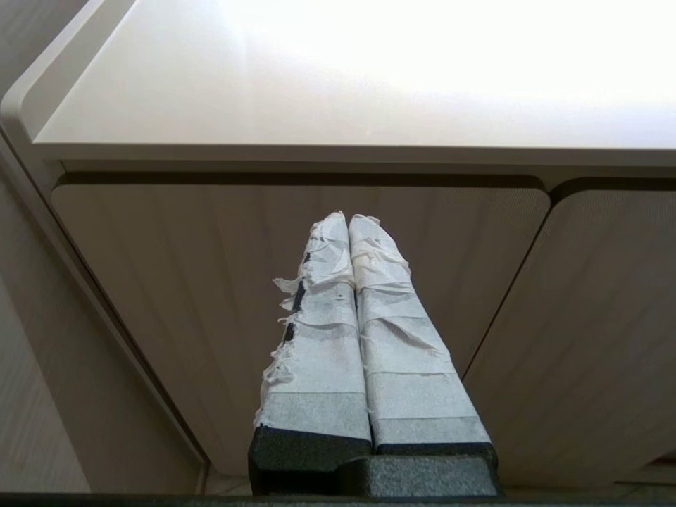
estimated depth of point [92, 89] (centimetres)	34.2
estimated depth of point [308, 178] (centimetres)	32.7
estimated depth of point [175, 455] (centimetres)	74.5
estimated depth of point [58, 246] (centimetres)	41.3
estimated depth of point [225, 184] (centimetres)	32.5
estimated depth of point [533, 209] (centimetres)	34.2
